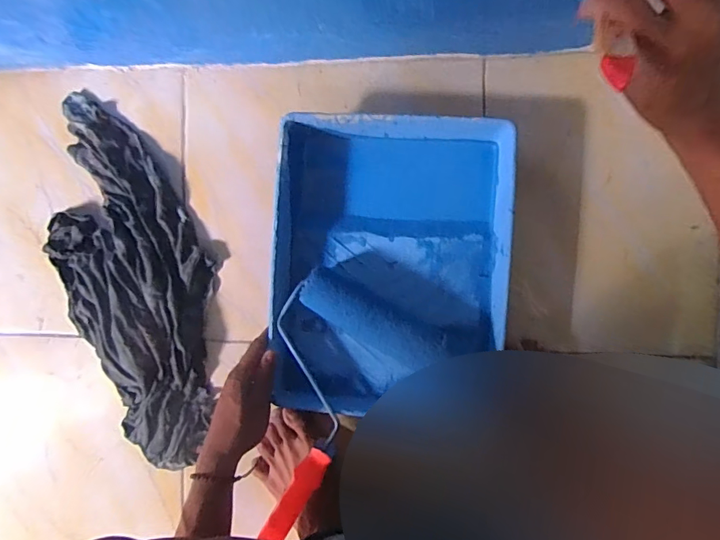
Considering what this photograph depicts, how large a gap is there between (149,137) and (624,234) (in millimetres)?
623

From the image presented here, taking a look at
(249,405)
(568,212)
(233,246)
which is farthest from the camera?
(233,246)

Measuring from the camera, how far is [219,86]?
61.4 centimetres

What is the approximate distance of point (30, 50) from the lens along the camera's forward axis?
0.591 meters

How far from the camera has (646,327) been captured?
551 mm

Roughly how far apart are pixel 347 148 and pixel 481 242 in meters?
0.200

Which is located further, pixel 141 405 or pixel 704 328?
pixel 141 405

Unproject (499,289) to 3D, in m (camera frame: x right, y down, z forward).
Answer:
(0.163, 0.022, 0.531)

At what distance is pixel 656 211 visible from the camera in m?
0.545

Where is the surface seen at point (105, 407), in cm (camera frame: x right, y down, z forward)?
(-36.1, 19.5, 67.0)

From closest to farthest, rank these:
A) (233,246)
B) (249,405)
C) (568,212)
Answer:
(249,405) < (568,212) < (233,246)

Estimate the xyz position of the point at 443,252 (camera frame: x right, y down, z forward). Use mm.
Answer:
(103, -22, 558)

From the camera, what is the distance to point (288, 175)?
0.559 m

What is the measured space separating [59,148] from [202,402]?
0.394 m

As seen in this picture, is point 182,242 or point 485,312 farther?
point 182,242

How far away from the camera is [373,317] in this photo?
1.863 feet

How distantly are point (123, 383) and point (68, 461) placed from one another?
17.0 centimetres

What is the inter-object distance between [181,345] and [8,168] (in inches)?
13.97

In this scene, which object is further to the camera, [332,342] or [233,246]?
[233,246]

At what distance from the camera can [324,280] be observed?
0.552 m

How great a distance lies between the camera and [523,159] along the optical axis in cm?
57.4

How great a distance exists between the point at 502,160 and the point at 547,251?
0.134m

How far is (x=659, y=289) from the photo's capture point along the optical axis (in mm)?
550
